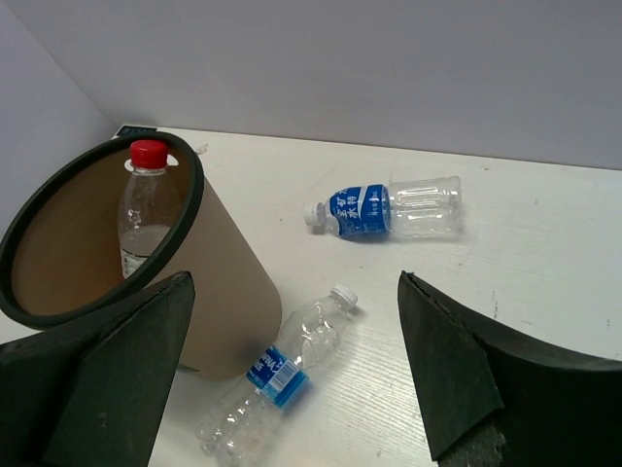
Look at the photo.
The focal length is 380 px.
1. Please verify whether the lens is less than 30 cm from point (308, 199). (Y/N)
N.
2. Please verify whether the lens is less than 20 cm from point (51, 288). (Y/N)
N.
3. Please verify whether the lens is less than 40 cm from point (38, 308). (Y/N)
Y.
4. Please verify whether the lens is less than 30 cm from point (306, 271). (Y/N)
N.
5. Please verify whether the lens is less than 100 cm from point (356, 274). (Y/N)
Y.
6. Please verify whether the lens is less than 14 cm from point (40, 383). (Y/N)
Y.
